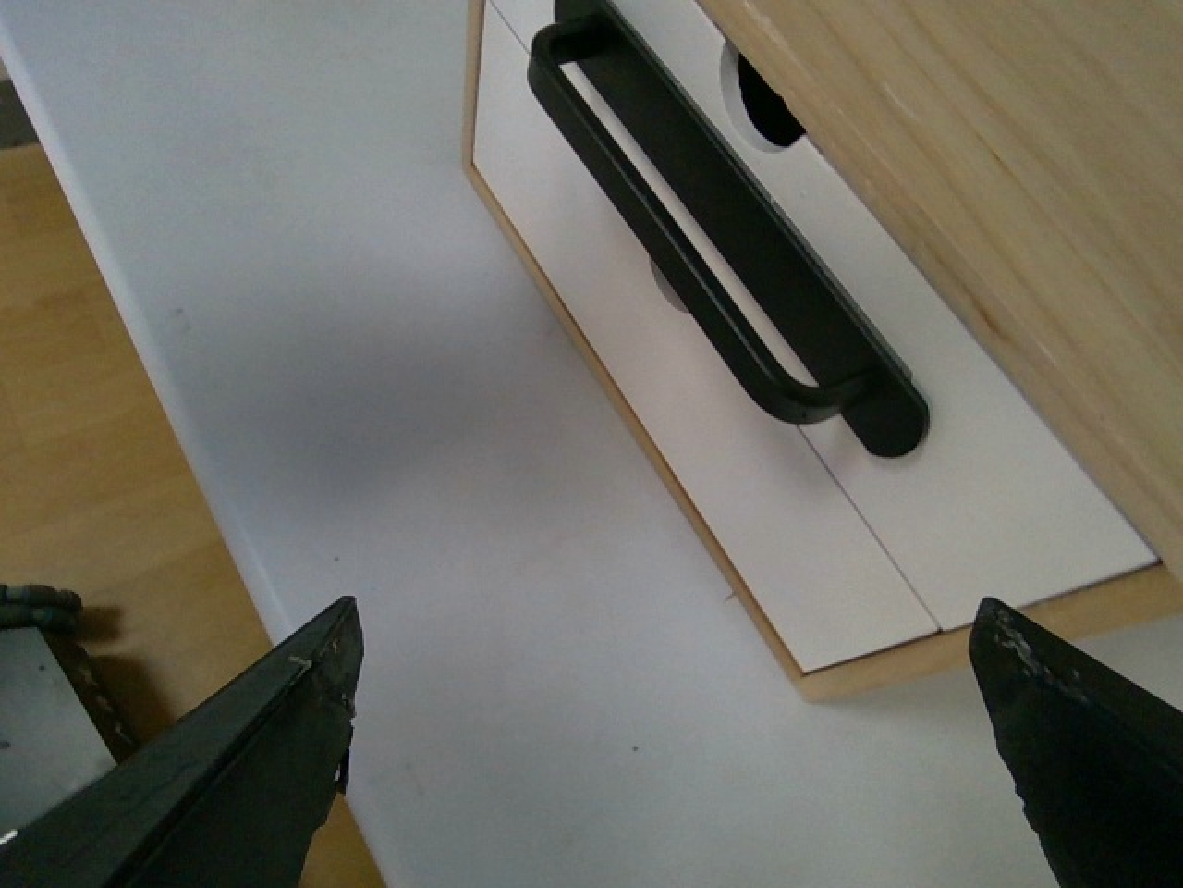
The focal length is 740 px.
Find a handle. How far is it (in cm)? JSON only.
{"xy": [864, 387], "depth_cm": 21.0}
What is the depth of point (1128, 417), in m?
0.164
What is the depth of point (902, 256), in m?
0.191
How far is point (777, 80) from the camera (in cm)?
20.3
